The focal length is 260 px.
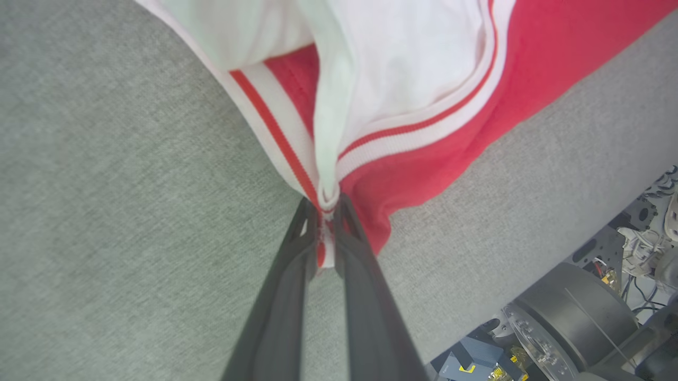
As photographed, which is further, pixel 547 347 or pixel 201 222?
pixel 547 347

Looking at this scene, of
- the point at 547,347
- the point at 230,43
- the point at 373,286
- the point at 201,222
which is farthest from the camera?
the point at 547,347

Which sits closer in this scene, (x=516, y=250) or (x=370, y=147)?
(x=370, y=147)

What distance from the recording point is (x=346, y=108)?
0.092m

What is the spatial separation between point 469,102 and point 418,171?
0.117 ft

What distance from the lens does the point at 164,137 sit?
0.100 m

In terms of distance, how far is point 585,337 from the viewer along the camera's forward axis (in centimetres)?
29.5

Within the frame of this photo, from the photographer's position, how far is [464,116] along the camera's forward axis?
0.109 meters

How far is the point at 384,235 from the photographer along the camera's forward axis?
12.3cm

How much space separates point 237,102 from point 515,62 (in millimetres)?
120

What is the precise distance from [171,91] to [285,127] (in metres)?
0.046

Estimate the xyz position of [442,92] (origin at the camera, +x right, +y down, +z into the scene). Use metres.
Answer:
(0.042, -0.037, 0.105)

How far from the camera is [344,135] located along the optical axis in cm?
9.6

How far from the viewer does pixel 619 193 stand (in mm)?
160

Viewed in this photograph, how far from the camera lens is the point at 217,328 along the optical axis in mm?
125

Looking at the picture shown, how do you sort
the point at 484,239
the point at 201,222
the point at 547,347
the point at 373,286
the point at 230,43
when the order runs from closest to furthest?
the point at 373,286 < the point at 230,43 < the point at 201,222 < the point at 484,239 < the point at 547,347

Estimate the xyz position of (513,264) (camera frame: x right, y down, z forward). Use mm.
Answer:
(109, 51, 158)

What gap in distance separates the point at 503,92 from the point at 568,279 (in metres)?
0.368

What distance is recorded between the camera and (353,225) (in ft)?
0.279

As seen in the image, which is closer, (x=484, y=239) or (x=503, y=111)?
(x=503, y=111)

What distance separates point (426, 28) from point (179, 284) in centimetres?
15.1

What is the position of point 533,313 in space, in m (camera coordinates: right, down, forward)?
(0.270, 0.183, 0.345)

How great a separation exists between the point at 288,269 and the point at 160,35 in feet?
0.317
